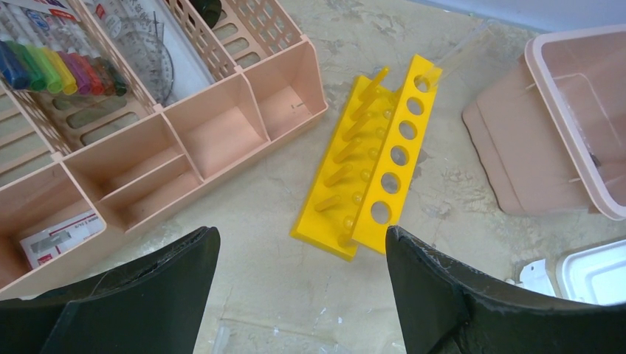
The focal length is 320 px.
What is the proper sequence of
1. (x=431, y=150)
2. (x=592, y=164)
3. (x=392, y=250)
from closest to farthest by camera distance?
(x=392, y=250)
(x=592, y=164)
(x=431, y=150)

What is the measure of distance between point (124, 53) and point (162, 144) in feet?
0.386

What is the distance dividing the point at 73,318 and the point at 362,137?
0.356 metres

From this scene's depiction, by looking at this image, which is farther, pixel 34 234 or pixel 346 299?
pixel 346 299

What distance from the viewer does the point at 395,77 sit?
0.459 meters

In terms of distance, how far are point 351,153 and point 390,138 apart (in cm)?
7.6

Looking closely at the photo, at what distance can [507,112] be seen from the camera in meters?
0.392

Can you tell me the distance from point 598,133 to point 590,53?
15.2 centimetres

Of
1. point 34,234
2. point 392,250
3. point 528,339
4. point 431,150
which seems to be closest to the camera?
point 528,339

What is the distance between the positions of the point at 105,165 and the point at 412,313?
28.3 cm

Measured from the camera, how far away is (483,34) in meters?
0.538

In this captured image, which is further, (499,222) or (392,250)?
(499,222)

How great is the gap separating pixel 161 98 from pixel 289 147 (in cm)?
14.9

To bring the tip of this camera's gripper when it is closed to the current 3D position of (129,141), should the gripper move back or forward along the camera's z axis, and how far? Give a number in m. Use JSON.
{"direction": "forward", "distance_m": 0.119}

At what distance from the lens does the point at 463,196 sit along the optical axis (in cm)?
44.0

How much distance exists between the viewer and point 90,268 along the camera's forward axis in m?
0.292

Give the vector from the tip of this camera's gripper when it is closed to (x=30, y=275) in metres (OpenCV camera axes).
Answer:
(-0.191, 0.041, 0.069)

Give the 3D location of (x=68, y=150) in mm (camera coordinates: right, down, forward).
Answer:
(-229, -28, 288)

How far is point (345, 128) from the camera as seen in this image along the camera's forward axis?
15.65 inches

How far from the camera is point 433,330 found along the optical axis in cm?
8.9

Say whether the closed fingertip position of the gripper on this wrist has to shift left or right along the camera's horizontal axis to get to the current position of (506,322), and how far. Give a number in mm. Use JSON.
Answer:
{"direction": "right", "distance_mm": 41}

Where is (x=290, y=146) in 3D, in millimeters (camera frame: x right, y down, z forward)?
(-33, -41, 384)

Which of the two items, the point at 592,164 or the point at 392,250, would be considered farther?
the point at 592,164

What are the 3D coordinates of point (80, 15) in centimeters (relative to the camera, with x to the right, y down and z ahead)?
(-23.6, -16.4, 31.1)

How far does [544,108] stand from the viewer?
0.343 m

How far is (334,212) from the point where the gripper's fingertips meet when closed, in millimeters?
218

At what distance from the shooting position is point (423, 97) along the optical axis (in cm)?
34.5
